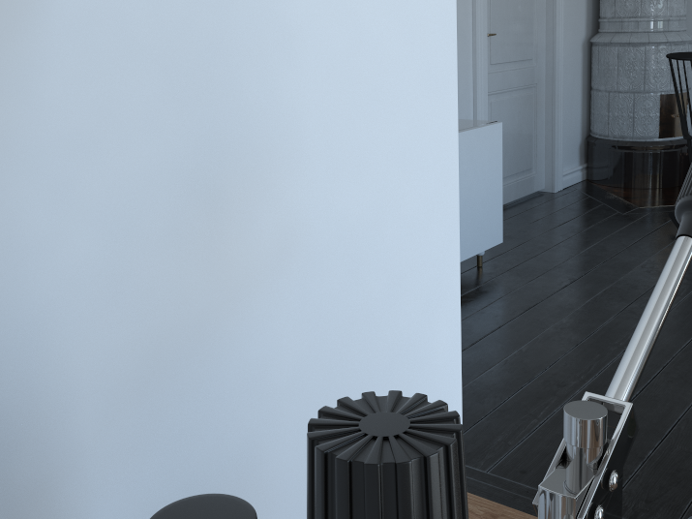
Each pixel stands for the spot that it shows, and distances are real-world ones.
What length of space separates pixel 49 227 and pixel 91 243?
2 cm

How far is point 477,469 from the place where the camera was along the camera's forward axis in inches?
97.0

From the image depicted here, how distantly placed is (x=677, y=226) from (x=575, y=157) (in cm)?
153

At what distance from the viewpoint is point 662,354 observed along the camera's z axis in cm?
315

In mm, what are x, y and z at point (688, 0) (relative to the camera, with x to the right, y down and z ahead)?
(2509, -1890, 5965)

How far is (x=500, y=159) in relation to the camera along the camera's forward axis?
163 inches

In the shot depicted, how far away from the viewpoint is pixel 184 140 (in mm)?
451

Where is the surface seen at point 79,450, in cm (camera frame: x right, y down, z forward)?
(-13, 9, 43)

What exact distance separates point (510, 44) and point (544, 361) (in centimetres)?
276

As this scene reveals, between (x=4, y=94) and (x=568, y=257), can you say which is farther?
(x=568, y=257)

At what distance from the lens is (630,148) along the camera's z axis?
230 inches

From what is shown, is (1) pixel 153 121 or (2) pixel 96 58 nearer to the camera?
(2) pixel 96 58

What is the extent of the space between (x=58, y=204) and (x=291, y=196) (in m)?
0.16

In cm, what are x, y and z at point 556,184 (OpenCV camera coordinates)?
(147, -52, 587)

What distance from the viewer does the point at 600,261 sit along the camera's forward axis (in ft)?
14.1

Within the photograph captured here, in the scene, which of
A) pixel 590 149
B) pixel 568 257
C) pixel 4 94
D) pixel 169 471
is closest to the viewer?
pixel 4 94

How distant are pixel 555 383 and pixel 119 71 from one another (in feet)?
8.96

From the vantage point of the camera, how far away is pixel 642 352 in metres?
0.28

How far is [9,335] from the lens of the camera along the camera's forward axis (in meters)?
0.39

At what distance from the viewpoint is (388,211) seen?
0.60 m

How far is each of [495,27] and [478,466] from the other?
3346 mm

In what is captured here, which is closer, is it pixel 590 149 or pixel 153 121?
pixel 153 121

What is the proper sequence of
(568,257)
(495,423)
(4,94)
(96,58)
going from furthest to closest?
(568,257) → (495,423) → (96,58) → (4,94)
